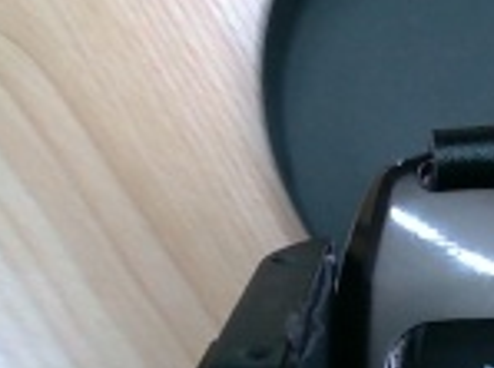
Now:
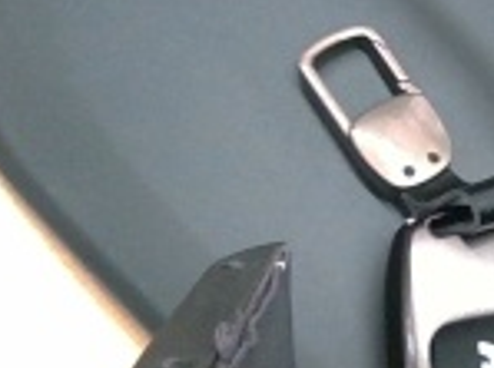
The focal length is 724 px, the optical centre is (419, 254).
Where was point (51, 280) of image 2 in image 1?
hidden
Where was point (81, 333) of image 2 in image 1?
out of view
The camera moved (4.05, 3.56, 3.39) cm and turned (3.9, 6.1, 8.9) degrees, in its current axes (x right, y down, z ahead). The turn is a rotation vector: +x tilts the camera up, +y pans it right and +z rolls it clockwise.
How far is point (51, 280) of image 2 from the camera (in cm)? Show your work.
In image 1: hidden, so can't triangulate
Depth by eye ≈ 15.4 cm
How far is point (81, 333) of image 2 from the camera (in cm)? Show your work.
In image 1: out of view, so can't triangulate
Depth by eye ≈ 15.3 cm
